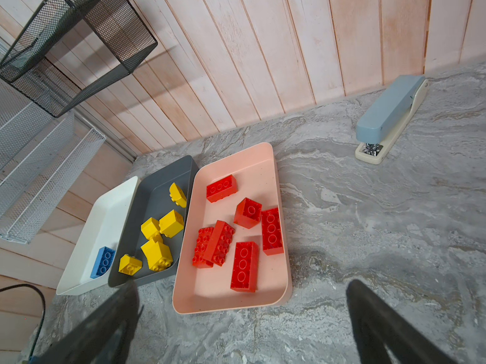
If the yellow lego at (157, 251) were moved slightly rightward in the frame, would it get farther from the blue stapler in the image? no
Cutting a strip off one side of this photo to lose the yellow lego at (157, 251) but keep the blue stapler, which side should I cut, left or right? left
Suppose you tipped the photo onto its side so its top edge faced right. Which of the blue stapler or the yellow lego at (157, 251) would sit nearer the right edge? the blue stapler
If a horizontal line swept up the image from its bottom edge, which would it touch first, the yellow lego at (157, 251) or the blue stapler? the yellow lego
